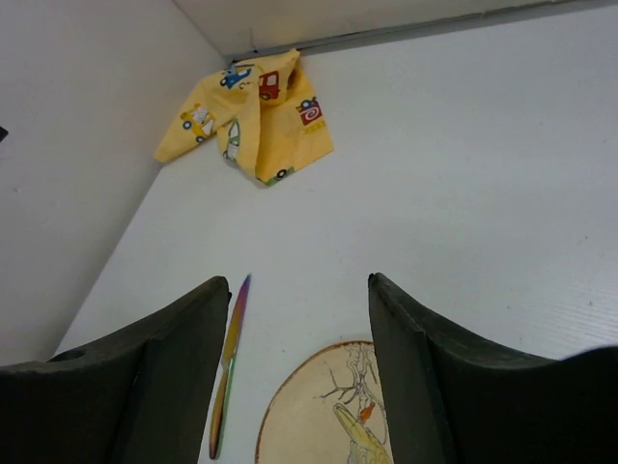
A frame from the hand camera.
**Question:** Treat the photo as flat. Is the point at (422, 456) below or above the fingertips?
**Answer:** below

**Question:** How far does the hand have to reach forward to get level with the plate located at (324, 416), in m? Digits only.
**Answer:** 0.019

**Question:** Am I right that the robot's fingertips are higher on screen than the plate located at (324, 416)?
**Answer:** yes

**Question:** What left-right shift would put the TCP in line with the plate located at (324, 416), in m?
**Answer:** 0.019 right

